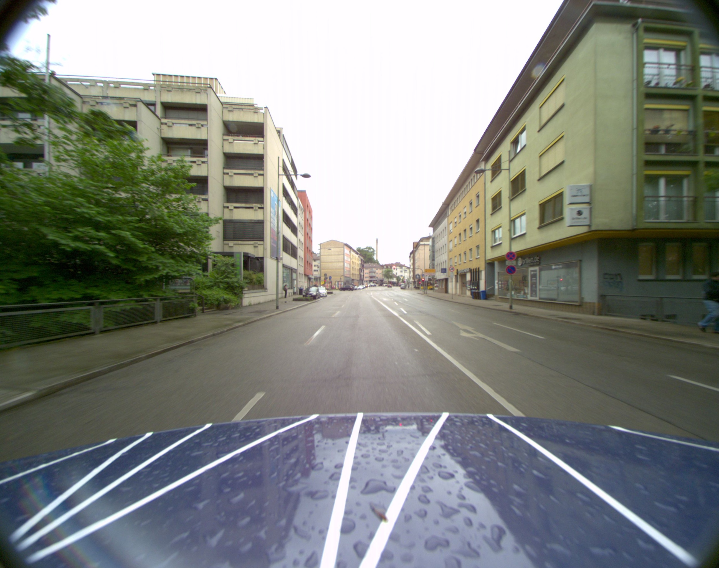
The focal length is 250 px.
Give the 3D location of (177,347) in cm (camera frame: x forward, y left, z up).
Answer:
(672, 486, -162)

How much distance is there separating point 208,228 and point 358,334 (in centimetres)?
942

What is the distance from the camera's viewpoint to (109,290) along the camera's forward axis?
944cm

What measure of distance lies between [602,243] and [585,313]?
3.49 m

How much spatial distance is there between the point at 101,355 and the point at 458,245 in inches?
1485

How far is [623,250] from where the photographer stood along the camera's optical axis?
11858 mm

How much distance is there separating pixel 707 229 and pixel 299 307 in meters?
21.5

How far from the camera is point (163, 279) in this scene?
10902 millimetres

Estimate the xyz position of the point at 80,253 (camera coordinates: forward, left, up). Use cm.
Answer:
(804, 892, 106)

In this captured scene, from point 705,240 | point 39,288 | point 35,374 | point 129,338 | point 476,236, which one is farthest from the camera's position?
point 476,236

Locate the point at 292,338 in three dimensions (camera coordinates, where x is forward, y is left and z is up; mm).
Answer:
(8061, 2181, -1660)

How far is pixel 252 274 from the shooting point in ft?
63.0

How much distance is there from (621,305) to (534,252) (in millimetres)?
5509

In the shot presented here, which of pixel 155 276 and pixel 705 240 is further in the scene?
pixel 705 240

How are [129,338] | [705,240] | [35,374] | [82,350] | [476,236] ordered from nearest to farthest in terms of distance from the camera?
[35,374]
[82,350]
[129,338]
[705,240]
[476,236]

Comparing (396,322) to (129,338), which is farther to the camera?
(396,322)

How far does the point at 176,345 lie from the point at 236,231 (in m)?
18.8

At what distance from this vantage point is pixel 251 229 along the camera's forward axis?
23.3 metres

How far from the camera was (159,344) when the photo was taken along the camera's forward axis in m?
6.98

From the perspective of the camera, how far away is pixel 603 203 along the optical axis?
35.4ft

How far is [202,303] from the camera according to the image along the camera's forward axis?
1453cm

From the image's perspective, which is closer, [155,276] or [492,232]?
[155,276]

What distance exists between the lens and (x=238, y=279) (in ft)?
55.6
